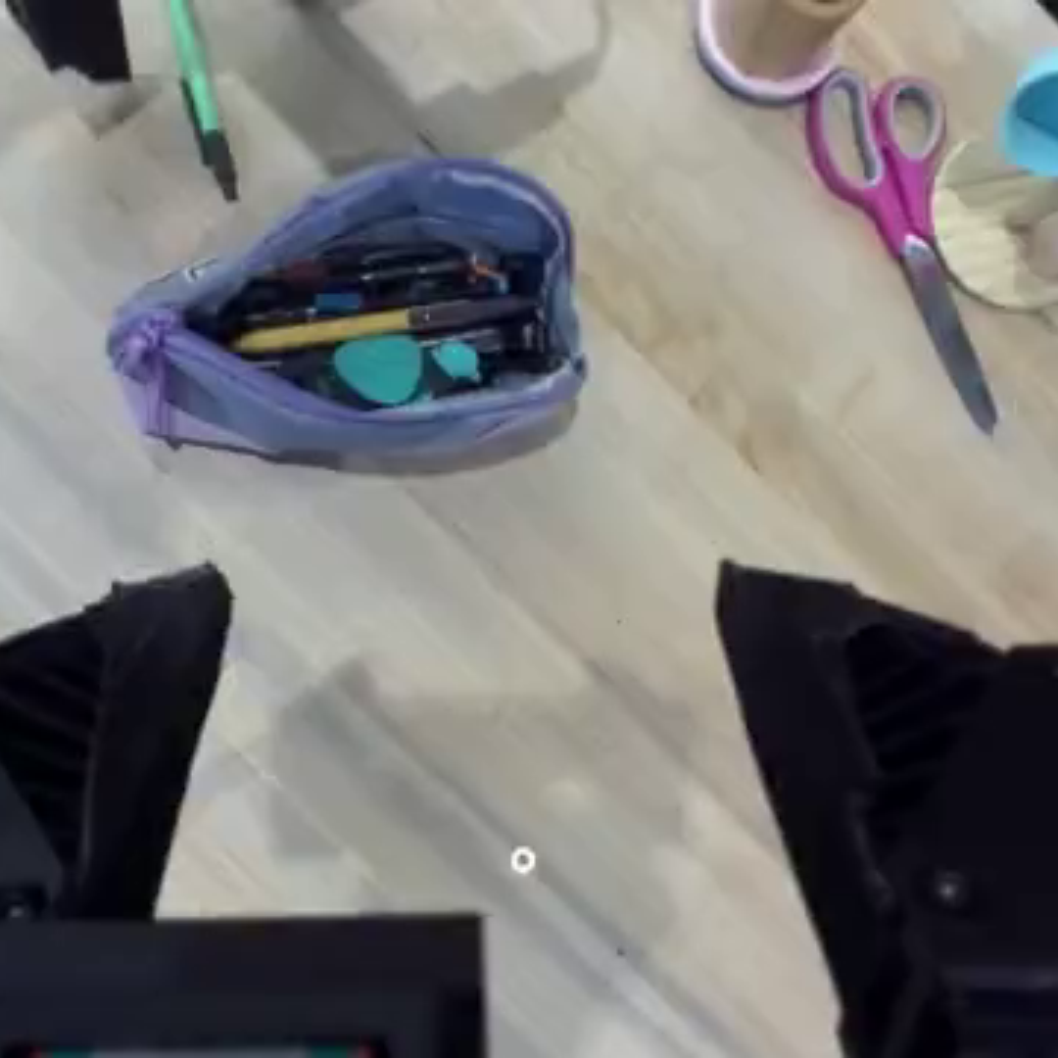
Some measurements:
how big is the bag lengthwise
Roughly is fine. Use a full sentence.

Tip to tip, the bag measures about 199 mm.

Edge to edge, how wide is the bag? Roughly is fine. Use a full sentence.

The bag measures 118 mm across.

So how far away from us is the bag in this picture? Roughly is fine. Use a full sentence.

The bag is at a depth of 473 mm.

